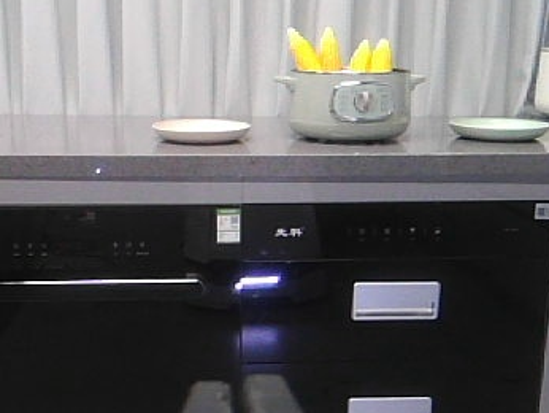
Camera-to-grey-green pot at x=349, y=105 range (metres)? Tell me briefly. About 1.46 m from the camera.
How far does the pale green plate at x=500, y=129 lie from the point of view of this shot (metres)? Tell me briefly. That's 1.55 m.
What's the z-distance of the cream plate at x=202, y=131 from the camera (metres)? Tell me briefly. That's 1.48 m.
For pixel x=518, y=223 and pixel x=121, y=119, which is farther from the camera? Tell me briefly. Pixel x=121, y=119 is further.
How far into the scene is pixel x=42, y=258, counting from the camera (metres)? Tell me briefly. The camera is 1.37 m from pixel x=42, y=258.
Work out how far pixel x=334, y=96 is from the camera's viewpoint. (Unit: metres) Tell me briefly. Looks like 1.47 m.
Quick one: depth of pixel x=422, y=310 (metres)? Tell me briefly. Approximately 1.49 m.
